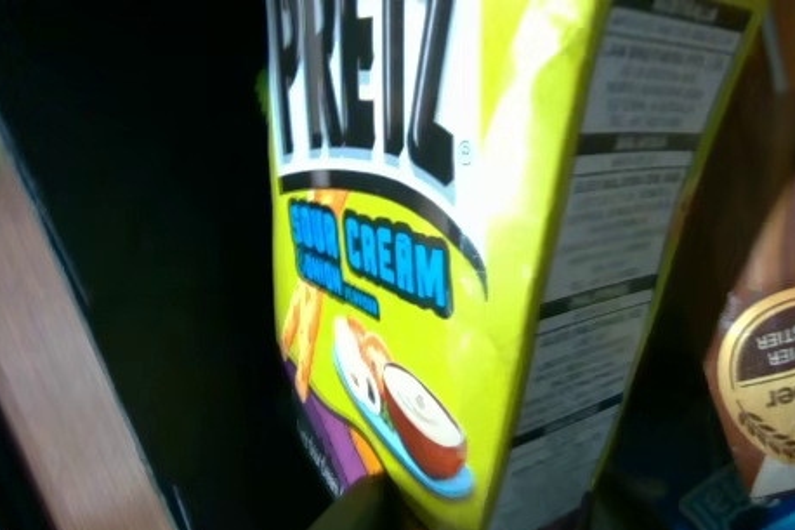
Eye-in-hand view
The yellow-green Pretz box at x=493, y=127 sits 66 mm from the gripper's fingertips.
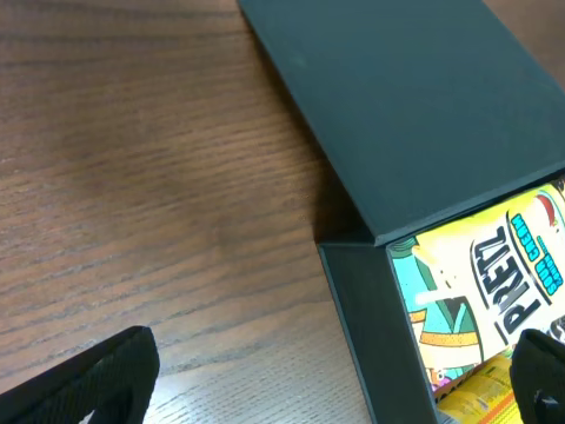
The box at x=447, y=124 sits 174 mm from the gripper's fingertips.
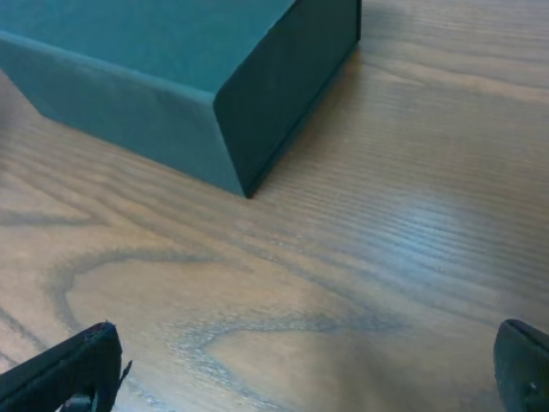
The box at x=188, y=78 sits 142 mm from the gripper's fingertips.
